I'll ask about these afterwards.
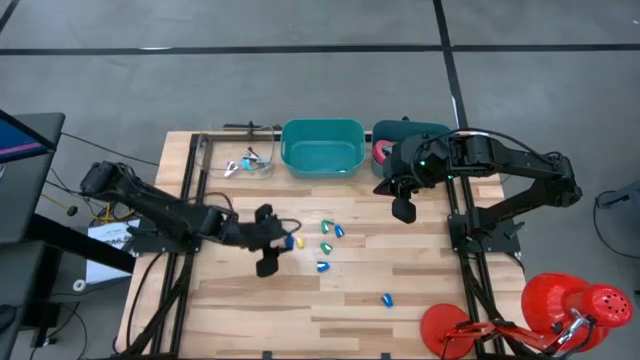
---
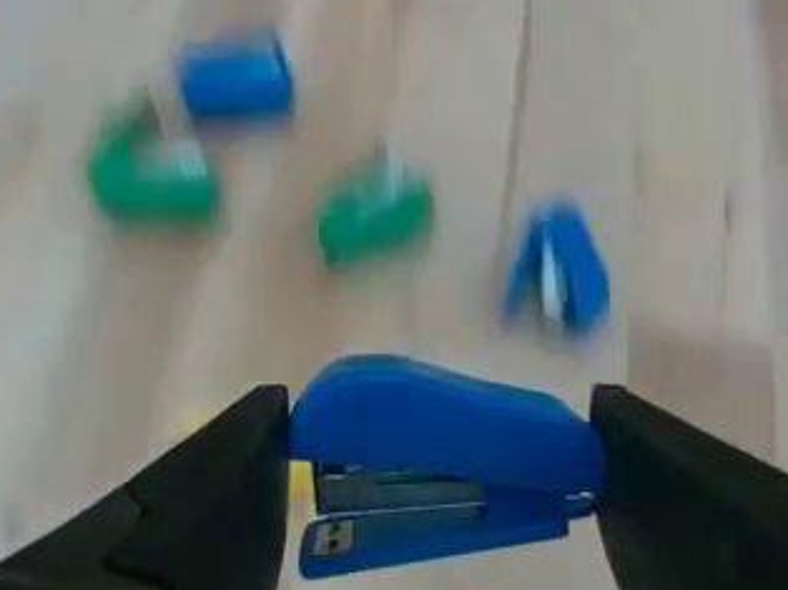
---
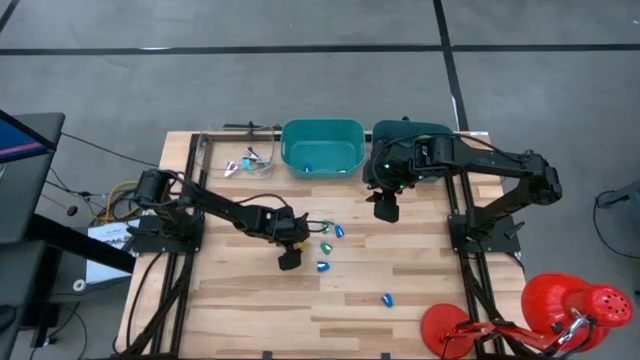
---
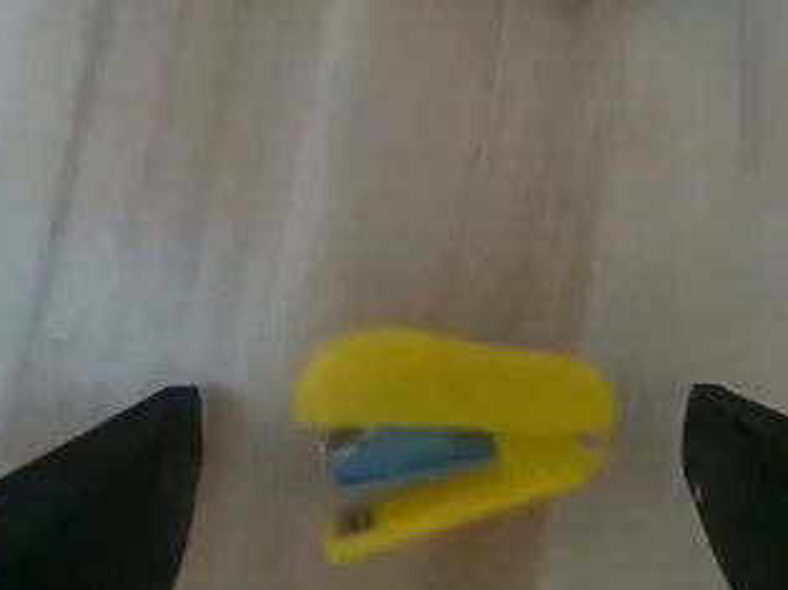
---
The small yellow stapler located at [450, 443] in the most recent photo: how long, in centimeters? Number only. 3.4
